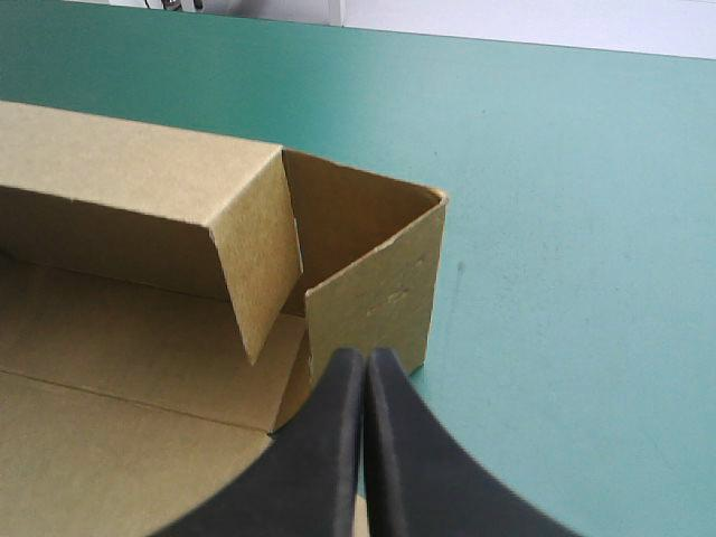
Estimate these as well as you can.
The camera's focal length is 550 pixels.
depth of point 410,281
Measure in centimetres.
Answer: 33.9 cm.
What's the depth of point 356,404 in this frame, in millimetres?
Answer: 95 mm.
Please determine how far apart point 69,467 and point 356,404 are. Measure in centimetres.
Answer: 37.9 cm.
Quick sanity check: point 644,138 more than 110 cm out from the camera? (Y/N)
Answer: N.
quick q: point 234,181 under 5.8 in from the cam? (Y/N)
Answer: N.
